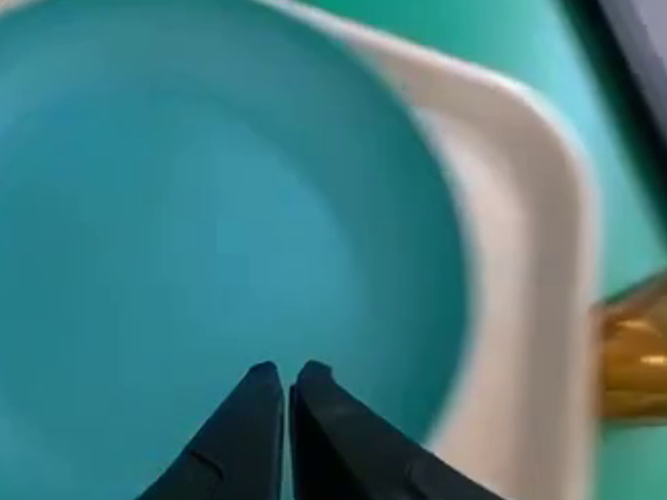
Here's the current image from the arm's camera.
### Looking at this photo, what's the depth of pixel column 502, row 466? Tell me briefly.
0.303 m.

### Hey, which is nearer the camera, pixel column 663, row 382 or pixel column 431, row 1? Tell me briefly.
I'd say pixel column 663, row 382.

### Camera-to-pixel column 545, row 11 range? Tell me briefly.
Maybe 0.425 m.

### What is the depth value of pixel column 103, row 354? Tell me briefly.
Roughly 0.254 m.

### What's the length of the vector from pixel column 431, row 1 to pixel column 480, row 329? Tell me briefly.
They're about 0.195 m apart.

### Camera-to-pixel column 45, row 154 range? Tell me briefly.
The camera is 0.265 m from pixel column 45, row 154.

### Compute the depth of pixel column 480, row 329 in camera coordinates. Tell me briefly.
It's about 0.325 m away.

